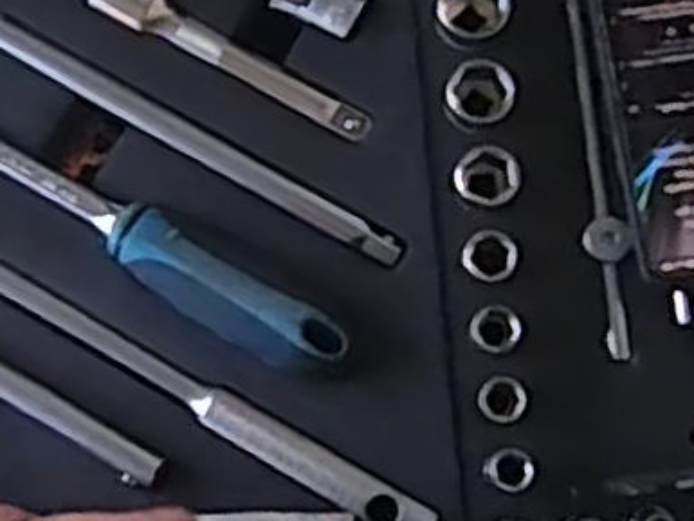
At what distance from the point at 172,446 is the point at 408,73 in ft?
0.567

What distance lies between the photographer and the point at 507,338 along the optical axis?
0.462 metres

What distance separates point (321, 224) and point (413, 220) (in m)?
0.036

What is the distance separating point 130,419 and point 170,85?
13.5 cm

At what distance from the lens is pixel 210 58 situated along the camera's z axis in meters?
0.494

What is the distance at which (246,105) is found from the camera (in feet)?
1.615

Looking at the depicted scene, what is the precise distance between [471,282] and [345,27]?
0.116 metres

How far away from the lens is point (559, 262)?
470mm

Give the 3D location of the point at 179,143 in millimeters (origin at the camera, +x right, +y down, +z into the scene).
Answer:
(-68, -47, 490)

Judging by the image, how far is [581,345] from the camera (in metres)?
0.466

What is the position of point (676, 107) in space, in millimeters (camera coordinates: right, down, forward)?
(129, -60, 482)

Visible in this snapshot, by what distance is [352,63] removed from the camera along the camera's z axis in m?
0.491

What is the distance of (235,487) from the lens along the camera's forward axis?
45.5 cm

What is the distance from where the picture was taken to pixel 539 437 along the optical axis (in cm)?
45.9

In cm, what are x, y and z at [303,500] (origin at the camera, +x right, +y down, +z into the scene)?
(-1.6, 8.9, 45.3)

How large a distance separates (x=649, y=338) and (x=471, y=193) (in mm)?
87

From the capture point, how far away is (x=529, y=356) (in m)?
0.463

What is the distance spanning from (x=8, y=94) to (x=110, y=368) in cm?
11.7
